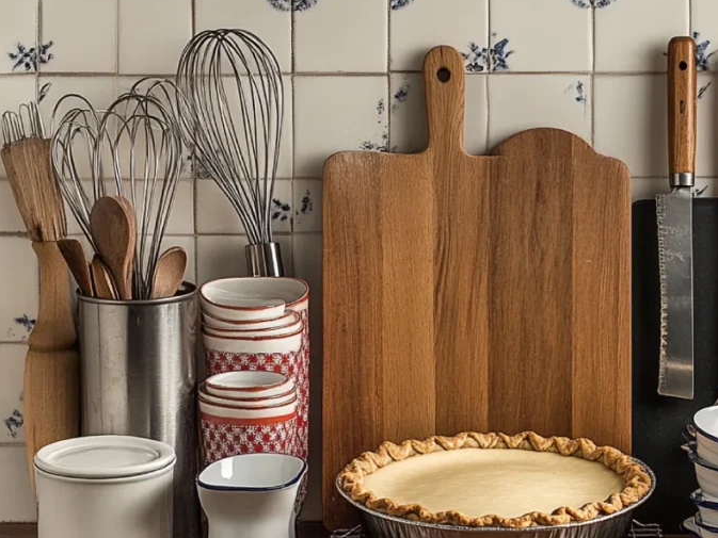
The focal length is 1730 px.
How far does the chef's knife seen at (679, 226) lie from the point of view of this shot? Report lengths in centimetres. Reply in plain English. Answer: I'd estimate 139 centimeters.
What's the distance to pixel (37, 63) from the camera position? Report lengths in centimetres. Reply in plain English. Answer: The camera is 141 centimeters from pixel (37, 63).
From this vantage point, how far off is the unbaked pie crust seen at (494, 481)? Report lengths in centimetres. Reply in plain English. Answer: The depth is 129 centimeters.
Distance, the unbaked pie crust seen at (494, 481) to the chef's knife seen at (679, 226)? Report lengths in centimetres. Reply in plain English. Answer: It comes to 26 centimeters.
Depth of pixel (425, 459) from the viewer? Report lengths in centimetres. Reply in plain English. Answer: 135 centimeters.
